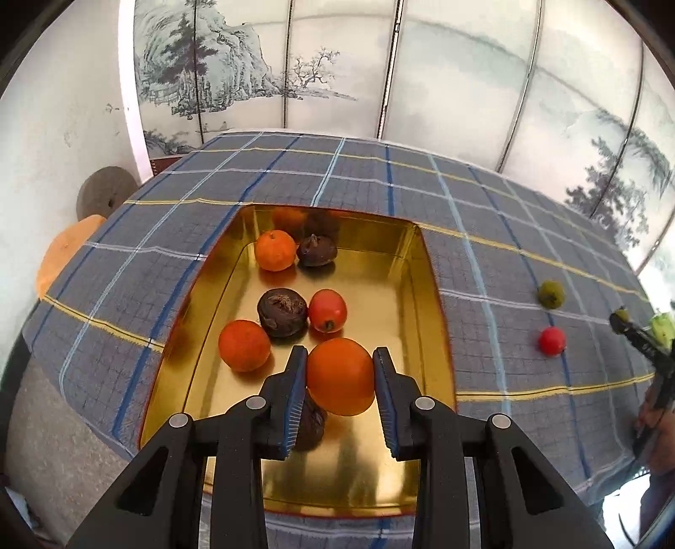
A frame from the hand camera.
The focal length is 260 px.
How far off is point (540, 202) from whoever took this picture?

About 48.5 cm.

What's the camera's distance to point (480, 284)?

26.2 cm or so.

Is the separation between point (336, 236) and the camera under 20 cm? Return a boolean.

false

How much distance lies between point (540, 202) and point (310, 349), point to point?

Around 65.8 cm, point to point.

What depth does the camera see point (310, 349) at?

I'd say 19.9 cm.

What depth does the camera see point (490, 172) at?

It's roughly 54.2 cm from the lens.

